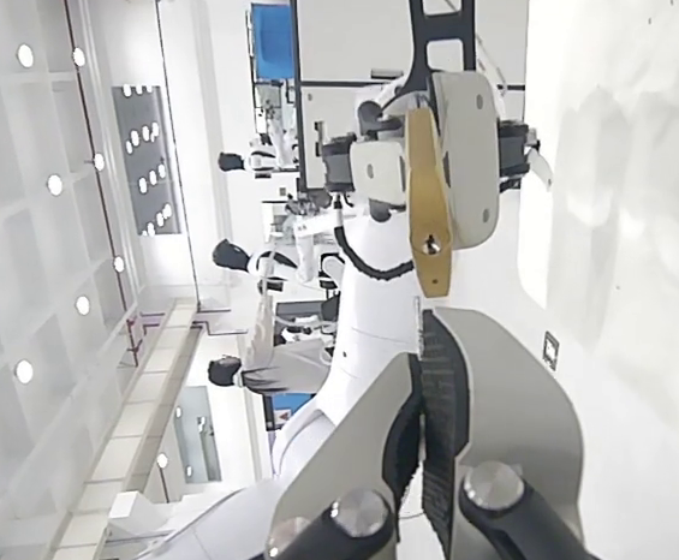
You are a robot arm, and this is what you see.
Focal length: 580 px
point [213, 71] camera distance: 6.13 meters
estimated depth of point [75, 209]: 5.86 meters
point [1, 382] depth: 4.51 meters
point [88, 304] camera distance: 5.84 meters
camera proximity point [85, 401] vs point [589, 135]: point [589, 135]
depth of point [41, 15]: 5.63 meters
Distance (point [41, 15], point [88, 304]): 2.66 meters
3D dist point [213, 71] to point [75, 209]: 1.93 meters
